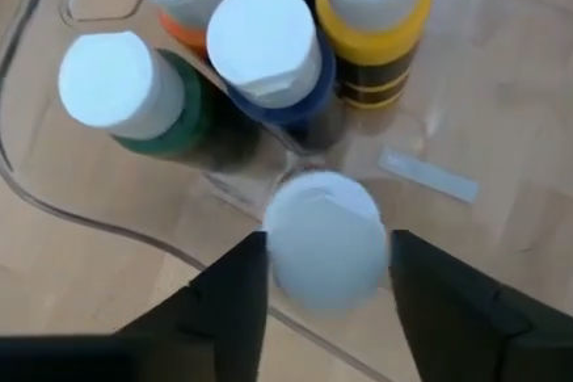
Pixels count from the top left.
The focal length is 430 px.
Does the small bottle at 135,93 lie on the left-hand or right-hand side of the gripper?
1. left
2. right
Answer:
1. left
